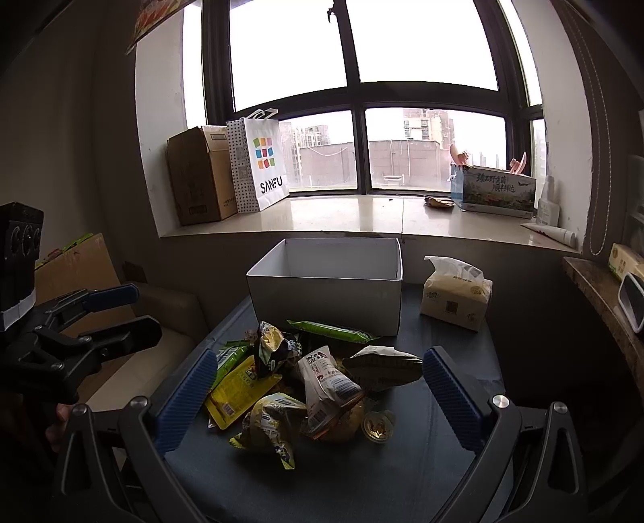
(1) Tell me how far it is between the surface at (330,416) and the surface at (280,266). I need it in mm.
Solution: 428mm or so.
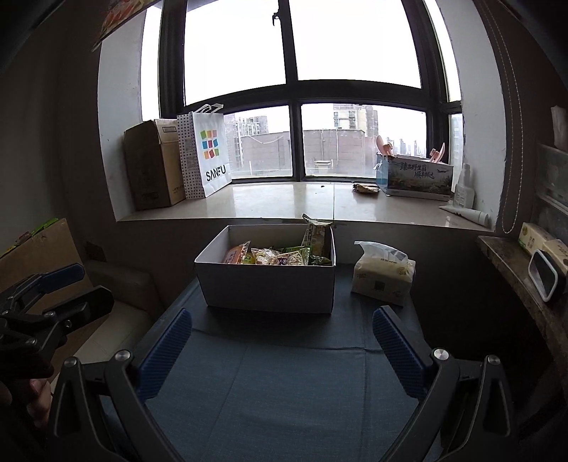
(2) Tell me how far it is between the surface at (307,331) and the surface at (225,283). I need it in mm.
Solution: 193mm or so.
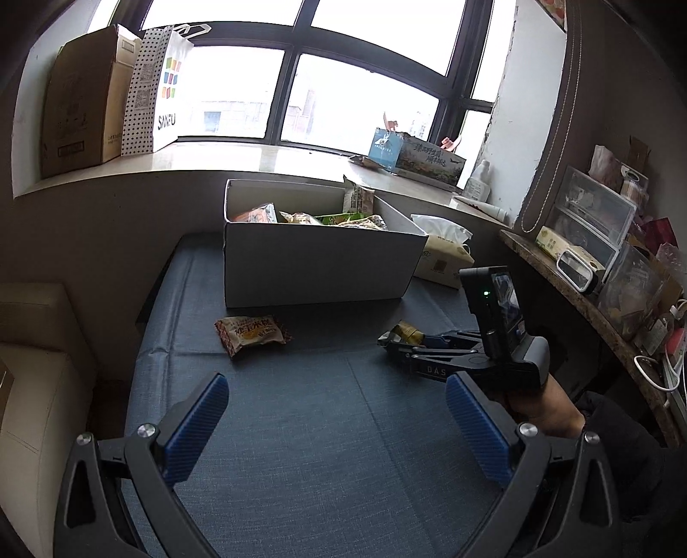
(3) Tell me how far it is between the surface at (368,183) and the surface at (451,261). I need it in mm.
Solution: 254mm or so.
